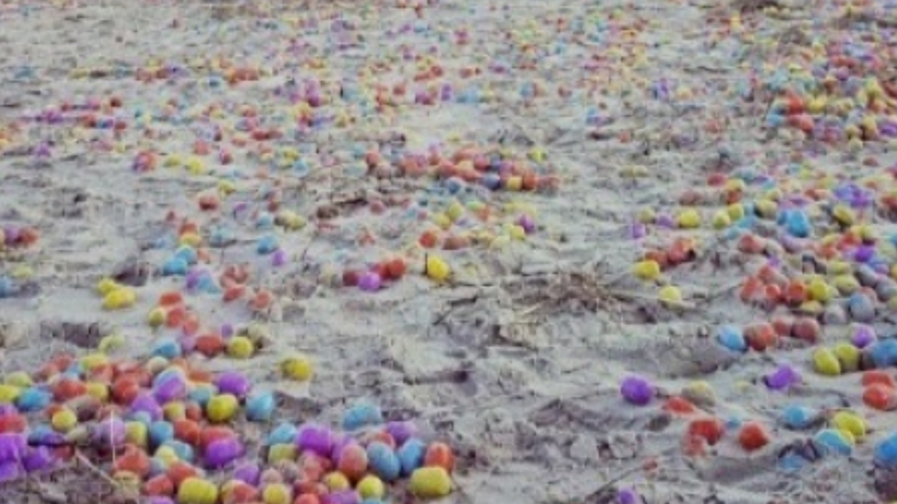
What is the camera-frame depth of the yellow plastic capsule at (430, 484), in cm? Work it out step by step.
Opposite edges: (407, 482), (453, 482)
Real size parallel to the image plane ≈ 11.1 cm
Apparent size = 453 - 407 = 46 px
Focal length ≈ 1020 px
Distance from the camera = focal length * real size / apparent size = 1020 * 11.1 / 46 = 246.1 cm
